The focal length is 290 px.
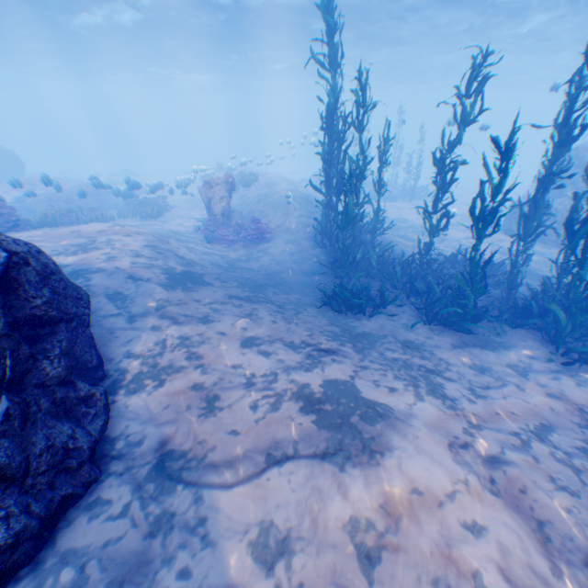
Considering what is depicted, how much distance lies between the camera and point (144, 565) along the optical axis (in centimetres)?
260

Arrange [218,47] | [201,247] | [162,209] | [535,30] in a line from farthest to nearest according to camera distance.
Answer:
[218,47]
[535,30]
[162,209]
[201,247]

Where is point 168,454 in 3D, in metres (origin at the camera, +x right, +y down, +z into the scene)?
(-1.47, 1.88, 3.45)

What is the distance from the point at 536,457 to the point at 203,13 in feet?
98.9

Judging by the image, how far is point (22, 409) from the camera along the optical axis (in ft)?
9.57

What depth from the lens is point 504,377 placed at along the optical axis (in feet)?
19.5

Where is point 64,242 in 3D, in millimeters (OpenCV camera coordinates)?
(-6591, -1493, 8453)

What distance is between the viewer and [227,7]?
20469 mm

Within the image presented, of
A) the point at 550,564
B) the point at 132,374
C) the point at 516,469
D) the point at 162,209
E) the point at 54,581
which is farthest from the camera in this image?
the point at 162,209

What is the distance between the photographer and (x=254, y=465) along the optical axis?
10.9ft

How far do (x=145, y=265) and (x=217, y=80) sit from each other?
158 feet

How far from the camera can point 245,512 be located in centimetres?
293

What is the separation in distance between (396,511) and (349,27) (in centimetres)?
3148

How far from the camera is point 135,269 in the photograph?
7141mm

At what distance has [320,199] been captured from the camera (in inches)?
835

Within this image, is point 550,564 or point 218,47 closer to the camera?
point 550,564

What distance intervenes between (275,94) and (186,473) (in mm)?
64542

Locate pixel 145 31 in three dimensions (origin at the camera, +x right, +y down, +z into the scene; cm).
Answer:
(-1259, -2226, 2495)

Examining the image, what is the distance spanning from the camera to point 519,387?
5.66m

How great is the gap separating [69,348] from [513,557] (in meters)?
5.25

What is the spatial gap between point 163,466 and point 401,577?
259cm

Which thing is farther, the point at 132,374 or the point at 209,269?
the point at 209,269

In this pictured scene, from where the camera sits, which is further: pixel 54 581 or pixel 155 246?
pixel 155 246
